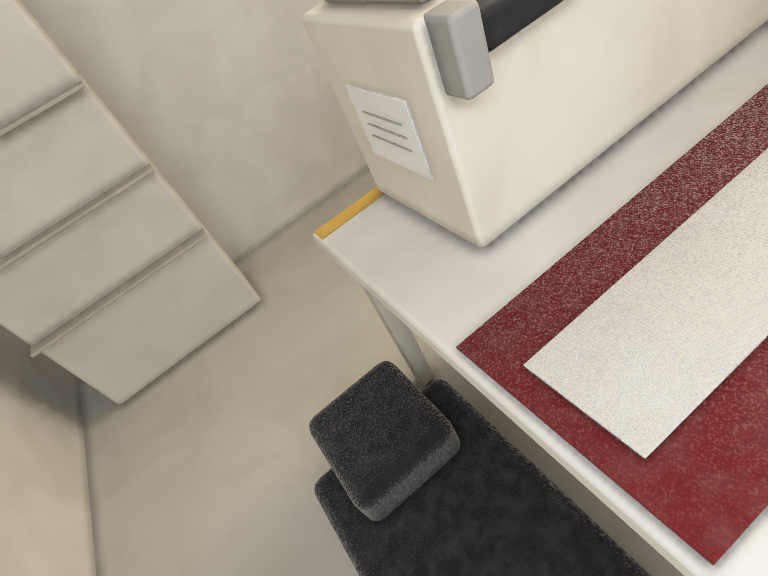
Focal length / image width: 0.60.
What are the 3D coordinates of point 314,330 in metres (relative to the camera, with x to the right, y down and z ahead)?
(-0.320, 0.196, 2.162)

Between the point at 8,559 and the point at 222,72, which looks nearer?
the point at 8,559

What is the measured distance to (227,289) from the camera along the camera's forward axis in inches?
91.08

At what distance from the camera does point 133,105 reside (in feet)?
7.177

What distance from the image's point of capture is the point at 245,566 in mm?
1526

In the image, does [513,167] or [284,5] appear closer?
[513,167]

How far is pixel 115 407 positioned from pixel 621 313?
2362 mm

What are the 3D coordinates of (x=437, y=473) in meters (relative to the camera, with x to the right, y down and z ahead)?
(0.145, 0.504, 1.275)

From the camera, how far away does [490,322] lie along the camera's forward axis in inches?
34.31

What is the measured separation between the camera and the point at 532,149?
0.954 m

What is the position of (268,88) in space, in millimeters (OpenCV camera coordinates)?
(-608, -1051, 2470)

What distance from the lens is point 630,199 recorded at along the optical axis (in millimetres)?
953

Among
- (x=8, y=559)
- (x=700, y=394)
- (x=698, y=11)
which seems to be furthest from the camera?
(x=8, y=559)

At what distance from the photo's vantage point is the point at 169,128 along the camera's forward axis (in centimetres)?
230.9

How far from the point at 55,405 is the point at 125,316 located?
1.941 ft

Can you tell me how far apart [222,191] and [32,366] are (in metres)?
1.262

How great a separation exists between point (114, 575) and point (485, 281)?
1.726m

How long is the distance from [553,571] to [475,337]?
597 mm

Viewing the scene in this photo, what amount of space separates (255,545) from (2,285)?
1.373 meters

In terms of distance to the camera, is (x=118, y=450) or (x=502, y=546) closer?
(x=502, y=546)

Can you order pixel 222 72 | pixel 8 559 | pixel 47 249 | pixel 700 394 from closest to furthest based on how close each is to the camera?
pixel 700 394 < pixel 8 559 < pixel 47 249 < pixel 222 72

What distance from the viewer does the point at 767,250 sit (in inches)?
29.96

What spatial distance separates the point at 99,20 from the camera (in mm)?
1987
